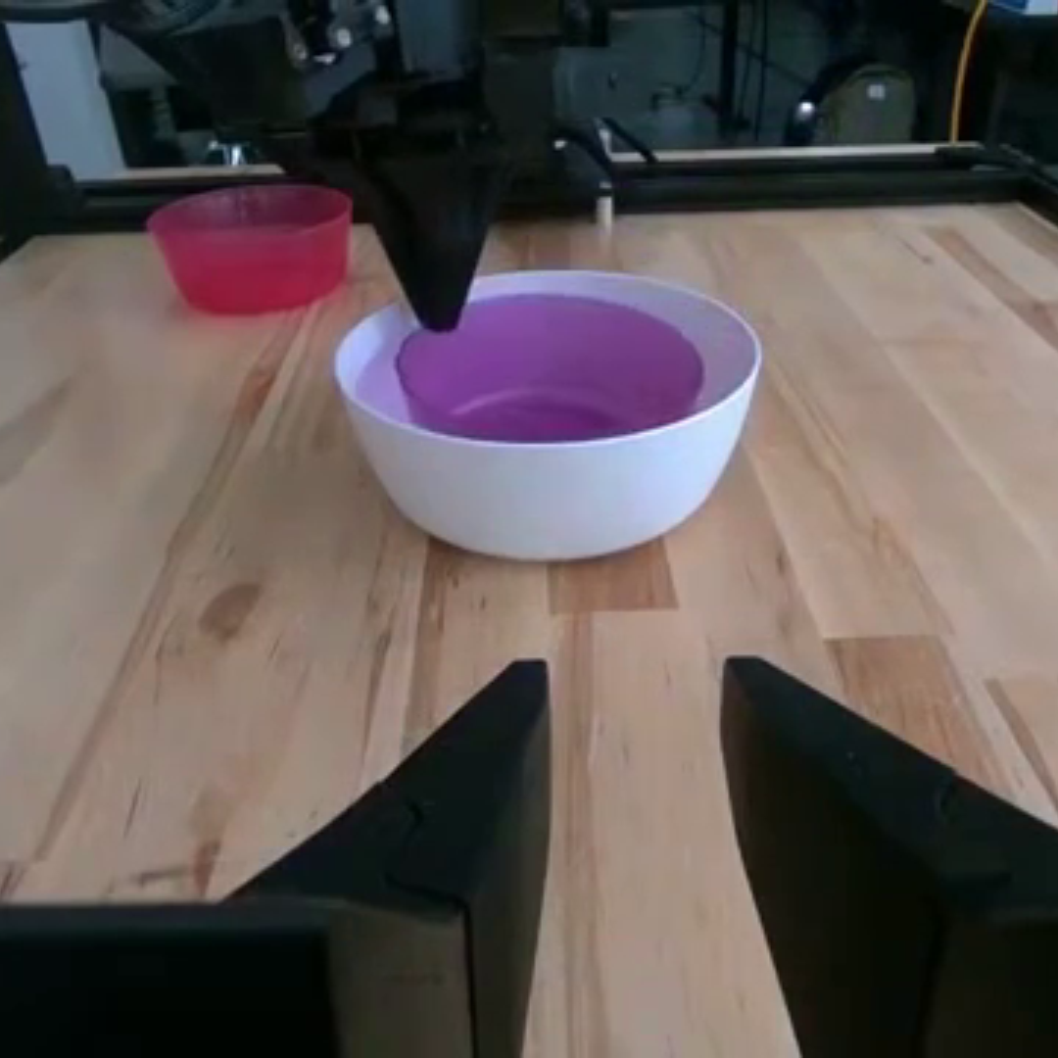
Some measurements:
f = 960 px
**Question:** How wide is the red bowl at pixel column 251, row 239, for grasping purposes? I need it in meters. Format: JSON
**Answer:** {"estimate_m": 0.106}

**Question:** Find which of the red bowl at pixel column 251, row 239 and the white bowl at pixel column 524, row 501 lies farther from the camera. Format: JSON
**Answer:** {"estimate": "red bowl"}

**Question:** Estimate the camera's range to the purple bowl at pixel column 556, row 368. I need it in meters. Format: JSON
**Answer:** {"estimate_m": 0.429}

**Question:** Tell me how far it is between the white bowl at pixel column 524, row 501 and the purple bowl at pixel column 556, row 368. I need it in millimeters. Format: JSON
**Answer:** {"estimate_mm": 123}

